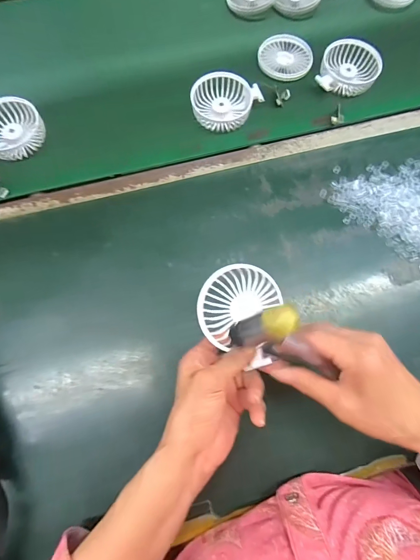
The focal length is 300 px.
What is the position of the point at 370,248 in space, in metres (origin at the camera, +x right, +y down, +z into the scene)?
(0.217, -0.043, 0.400)

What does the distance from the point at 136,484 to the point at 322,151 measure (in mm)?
453

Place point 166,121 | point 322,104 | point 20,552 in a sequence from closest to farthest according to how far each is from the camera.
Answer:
point 20,552 → point 322,104 → point 166,121

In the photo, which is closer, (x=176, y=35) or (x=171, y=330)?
(x=171, y=330)

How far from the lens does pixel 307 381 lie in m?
0.263

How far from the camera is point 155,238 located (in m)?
0.400

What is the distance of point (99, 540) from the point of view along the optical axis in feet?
0.847

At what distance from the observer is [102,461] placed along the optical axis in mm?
341

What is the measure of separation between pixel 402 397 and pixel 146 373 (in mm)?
264

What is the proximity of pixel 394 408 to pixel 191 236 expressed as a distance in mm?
284

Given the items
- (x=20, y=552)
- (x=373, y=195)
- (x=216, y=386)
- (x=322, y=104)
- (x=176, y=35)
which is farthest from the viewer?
(x=176, y=35)

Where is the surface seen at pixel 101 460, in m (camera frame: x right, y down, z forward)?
(-0.116, 0.193, 0.341)

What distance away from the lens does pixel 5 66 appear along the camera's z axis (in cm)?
67.4

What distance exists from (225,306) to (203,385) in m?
0.096

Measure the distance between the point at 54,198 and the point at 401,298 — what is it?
0.481 m

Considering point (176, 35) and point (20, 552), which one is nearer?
point (20, 552)

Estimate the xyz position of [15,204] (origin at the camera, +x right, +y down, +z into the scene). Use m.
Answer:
(-0.263, -0.103, 0.420)

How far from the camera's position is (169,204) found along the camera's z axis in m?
0.404

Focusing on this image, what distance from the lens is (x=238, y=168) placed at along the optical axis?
0.425 metres

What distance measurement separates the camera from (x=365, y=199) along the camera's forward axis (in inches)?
15.86

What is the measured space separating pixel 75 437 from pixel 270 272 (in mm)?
290

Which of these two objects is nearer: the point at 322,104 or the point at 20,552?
the point at 20,552

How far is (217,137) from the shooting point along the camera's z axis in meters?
0.447
